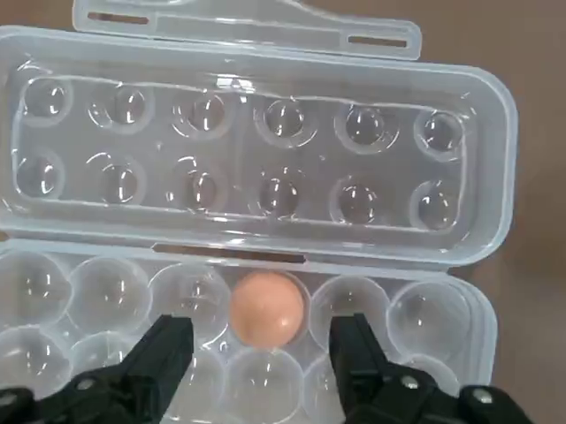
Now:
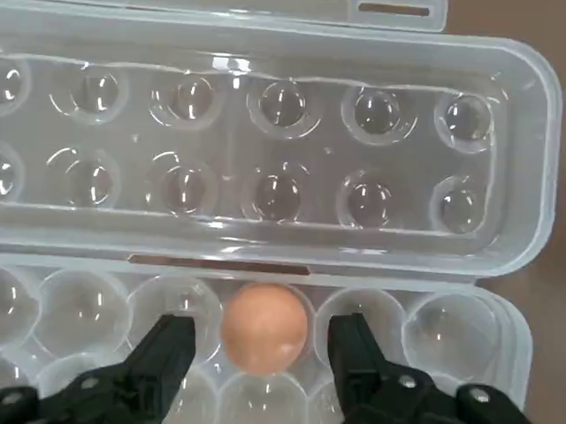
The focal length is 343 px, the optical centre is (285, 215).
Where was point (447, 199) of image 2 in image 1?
[426, 200]
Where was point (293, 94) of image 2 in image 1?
[293, 110]
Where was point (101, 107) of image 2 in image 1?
[129, 120]
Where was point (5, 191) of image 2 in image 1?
[47, 190]
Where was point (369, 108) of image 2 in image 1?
[358, 122]
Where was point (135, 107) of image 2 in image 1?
[159, 120]
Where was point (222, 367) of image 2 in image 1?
[229, 344]
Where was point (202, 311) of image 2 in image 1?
[212, 297]
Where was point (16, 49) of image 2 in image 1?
[62, 71]
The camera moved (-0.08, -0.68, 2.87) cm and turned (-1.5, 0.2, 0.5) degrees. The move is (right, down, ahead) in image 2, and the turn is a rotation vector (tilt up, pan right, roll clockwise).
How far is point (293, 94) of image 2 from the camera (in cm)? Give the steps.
In image 1: (293, 110)
Lens distortion: small
With the camera's turn undone = (293, 110) rotated by (1.5, -0.2, -0.5) degrees = (291, 100)
Parallax in y = 100 - 94 = 6 px, too small to triangulate
Estimated depth: about 16.9 cm
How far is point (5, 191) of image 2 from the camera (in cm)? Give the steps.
In image 1: (47, 190)
Lens distortion: small
With the camera's turn undone = (47, 190) rotated by (1.5, -0.2, -0.5) degrees = (44, 183)
Parallax in x = 44 - 5 = 39 px
Pixels from centre = 44 - 285 = -241 px
Depth = (focal length * move right - pixels from centre * move ahead) / parallax = (343 * (-0.08) - (-241) * 2.87) / 39 = (-27.44 - (-691.67)) / 39 = 664.23 / 39 = 17.0 cm
